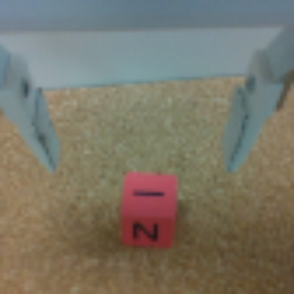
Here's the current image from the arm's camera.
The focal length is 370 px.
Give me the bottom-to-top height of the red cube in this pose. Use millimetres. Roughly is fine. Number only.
37
